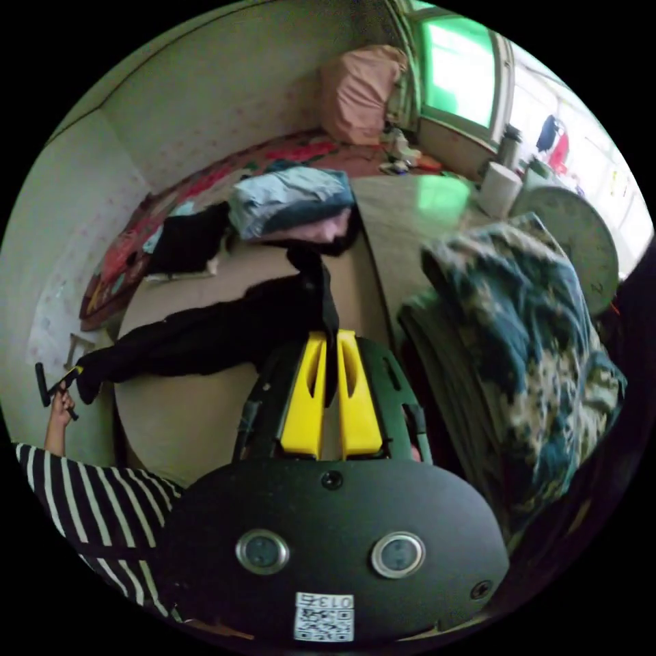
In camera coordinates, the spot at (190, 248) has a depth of 20.5 inches.
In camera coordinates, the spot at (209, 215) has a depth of 20.8 inches.
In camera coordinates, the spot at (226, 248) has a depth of 22.5 inches.
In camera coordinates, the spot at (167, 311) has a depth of 21.2 inches.
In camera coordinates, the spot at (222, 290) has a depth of 20.6 inches.
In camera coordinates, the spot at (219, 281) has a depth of 21.3 inches.
